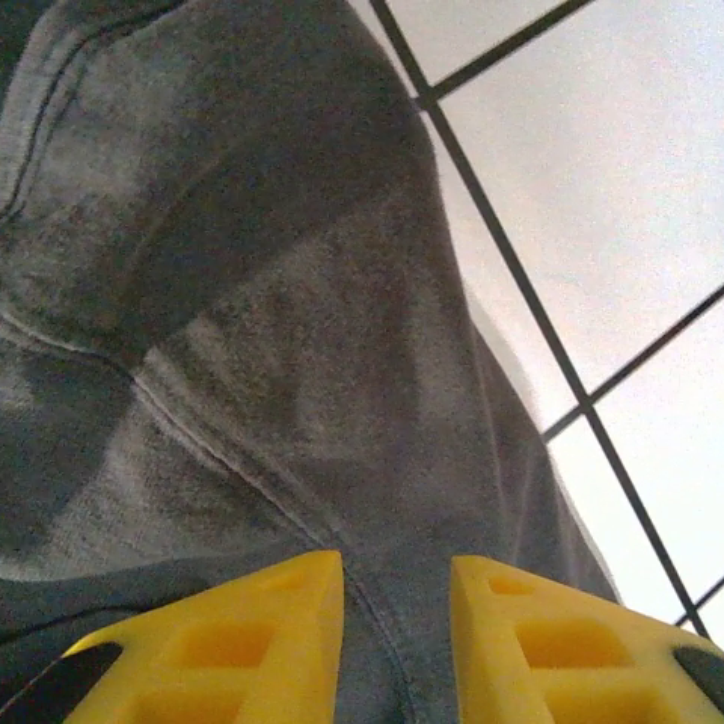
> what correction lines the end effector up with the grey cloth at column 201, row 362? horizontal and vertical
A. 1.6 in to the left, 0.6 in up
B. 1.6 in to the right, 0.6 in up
A
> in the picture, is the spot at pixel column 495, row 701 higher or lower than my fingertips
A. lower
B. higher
A
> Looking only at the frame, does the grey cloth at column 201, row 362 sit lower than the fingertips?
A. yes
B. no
B
